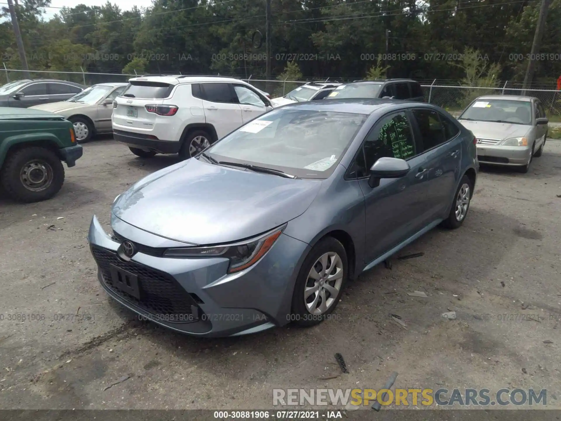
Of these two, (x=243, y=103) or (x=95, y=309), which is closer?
(x=95, y=309)

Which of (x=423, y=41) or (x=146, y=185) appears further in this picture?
(x=423, y=41)

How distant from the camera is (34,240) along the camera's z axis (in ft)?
16.1

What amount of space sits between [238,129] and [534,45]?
766 inches

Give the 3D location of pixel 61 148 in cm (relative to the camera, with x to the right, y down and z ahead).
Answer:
(-332, -94, 639)

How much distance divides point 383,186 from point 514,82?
124ft

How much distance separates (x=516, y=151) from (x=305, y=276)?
7538 millimetres

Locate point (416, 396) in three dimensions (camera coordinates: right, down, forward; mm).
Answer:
(866, 1185, 2684)

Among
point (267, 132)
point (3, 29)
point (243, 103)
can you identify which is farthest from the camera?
point (3, 29)

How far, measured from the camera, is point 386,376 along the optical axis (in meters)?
2.84

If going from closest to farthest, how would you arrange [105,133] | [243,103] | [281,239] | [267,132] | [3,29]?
[281,239] < [267,132] < [243,103] < [105,133] < [3,29]

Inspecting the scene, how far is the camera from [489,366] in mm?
2977

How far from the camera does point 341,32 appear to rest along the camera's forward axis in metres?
43.2

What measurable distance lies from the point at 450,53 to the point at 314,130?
45.1 metres

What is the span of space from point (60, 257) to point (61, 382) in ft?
6.81

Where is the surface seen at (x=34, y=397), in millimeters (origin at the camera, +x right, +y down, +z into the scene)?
(-1504, 1144, 2582)

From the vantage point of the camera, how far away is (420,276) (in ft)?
14.1

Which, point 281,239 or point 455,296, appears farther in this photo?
point 455,296

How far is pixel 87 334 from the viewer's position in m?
3.19

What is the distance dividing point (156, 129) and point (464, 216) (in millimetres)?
5435

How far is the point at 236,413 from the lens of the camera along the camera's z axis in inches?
98.4

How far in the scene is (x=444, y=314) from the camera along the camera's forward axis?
3.62 metres

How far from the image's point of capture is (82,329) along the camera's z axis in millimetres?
3254
